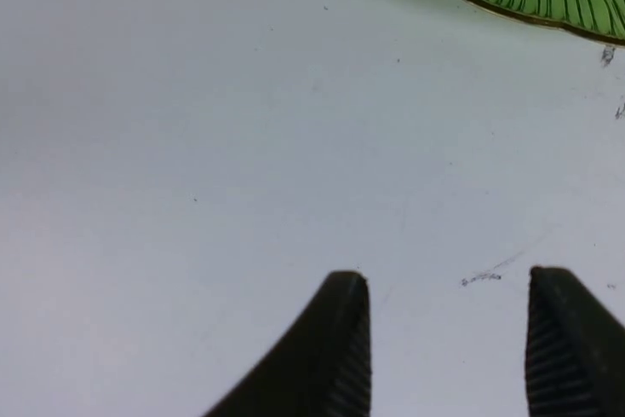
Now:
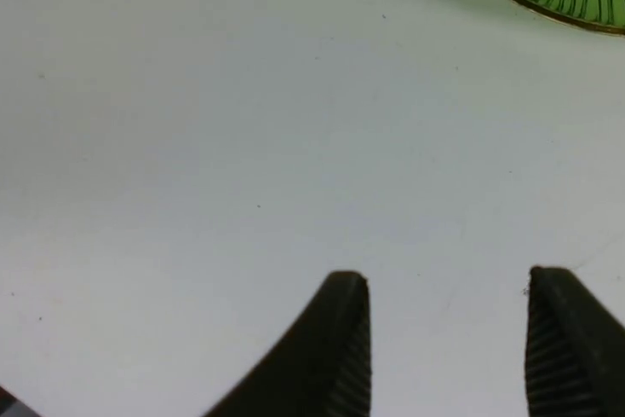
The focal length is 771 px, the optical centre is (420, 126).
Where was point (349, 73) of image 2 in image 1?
[290, 65]
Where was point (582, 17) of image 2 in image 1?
[521, 10]
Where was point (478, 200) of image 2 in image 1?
[421, 193]
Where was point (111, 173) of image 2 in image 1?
[44, 167]
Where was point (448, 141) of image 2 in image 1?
[390, 134]
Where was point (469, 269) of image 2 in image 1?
[412, 262]
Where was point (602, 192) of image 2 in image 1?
[542, 183]
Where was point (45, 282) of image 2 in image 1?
out of view
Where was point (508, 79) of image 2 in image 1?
[450, 72]
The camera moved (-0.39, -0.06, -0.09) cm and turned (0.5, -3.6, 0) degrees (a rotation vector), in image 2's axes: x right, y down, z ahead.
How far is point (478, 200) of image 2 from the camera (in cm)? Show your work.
In image 1: (421, 193)
Lens distortion: small
Corrected for the turn = (421, 193) rotated by (-0.5, 3.6, 0) degrees = (470, 200)
Shift in x = 470 - 478 = -8 px, too small to triangulate
Depth: about 32.4 cm
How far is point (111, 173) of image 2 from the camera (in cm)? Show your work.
In image 1: (44, 167)
Lens distortion: small
Corrected for the turn = (44, 167) rotated by (-0.5, 3.6, 0) degrees = (102, 173)
Shift in x = 102 - 111 = -9 px, too small to triangulate
Depth: about 36.9 cm
